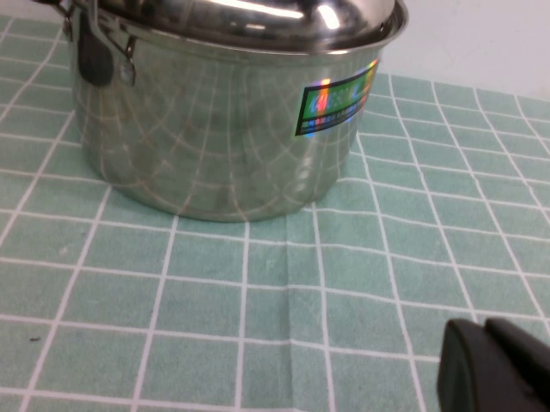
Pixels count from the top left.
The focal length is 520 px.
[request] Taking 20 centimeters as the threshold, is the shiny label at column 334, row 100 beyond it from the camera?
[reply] yes
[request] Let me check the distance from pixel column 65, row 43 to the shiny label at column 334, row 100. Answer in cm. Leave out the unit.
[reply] 29.0
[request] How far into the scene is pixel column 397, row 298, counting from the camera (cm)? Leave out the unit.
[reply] 31.7
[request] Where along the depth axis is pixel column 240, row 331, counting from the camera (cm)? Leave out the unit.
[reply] 27.8
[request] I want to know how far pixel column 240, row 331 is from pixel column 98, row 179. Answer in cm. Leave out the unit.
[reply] 14.7
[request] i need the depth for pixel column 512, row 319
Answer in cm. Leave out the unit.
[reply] 32.2
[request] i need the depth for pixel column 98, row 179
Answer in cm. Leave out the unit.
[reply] 34.6
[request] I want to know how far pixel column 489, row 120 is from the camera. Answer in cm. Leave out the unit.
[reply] 51.6
